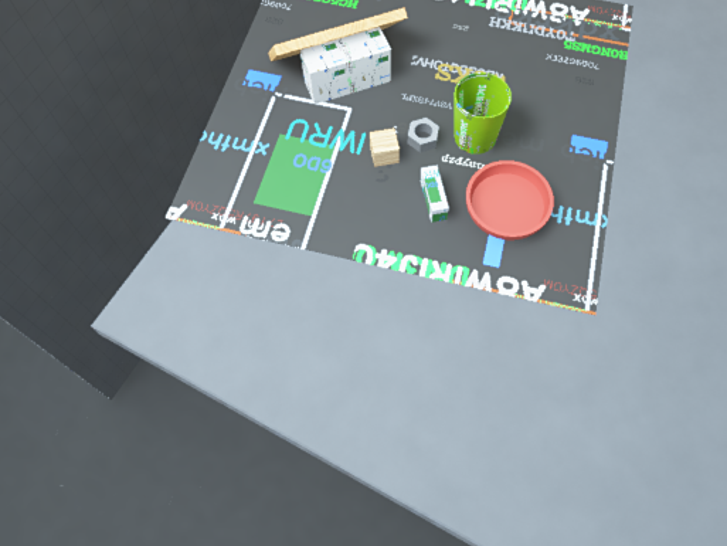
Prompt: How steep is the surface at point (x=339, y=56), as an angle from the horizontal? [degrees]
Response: 1°

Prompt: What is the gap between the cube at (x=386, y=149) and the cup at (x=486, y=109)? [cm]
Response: 6.7 cm

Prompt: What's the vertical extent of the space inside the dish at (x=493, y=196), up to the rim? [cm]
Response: 1.5 cm

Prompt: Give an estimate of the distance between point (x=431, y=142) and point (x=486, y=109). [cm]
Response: 7.5 cm

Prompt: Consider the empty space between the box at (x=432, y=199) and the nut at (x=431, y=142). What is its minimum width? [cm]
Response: 3.7 cm

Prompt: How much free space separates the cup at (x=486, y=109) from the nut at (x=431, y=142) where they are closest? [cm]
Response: 1.7 cm

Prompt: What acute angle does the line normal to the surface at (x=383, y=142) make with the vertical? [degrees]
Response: 0°

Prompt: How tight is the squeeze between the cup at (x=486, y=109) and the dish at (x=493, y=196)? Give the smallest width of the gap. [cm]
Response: 2.4 cm

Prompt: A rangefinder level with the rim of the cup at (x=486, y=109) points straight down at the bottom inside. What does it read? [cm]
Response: 7.2 cm

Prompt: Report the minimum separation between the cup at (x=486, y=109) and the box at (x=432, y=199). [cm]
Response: 4.7 cm

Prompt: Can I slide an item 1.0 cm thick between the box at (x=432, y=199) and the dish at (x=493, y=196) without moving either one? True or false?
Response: true

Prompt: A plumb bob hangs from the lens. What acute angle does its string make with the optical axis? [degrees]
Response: 24°

